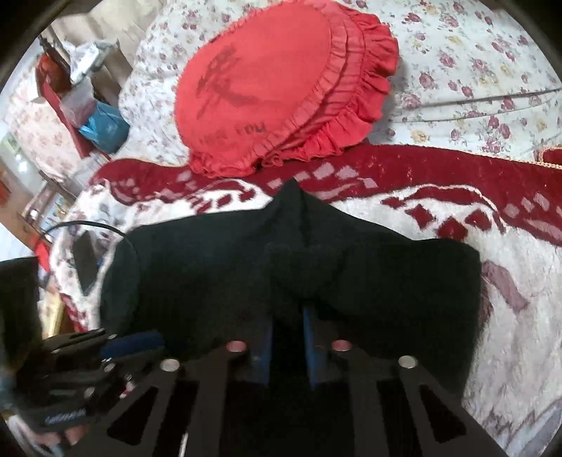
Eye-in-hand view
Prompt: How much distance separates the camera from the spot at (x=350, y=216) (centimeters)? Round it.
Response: 15 cm, roughly.

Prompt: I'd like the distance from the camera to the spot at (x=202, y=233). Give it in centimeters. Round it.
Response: The depth is 19 cm.

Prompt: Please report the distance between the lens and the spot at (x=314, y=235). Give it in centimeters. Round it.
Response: Looks like 15 cm.

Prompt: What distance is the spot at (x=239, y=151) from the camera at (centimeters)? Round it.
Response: It's about 29 cm away.

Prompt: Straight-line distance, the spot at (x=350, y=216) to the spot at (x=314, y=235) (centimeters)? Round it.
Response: Roughly 3 cm.

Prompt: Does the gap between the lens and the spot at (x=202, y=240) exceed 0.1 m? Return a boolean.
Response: true

